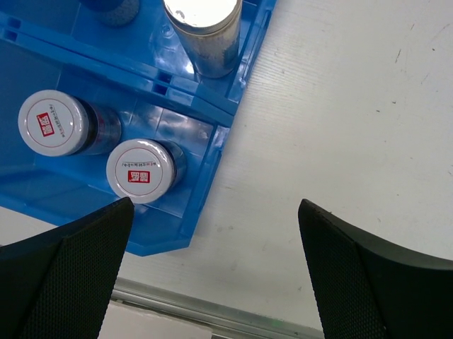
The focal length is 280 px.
the cap at (140, 165) - width: 6.3 centimetres.
spatial distance the jar at (60, 125) to the cap at (140, 165): 8.2 centimetres.
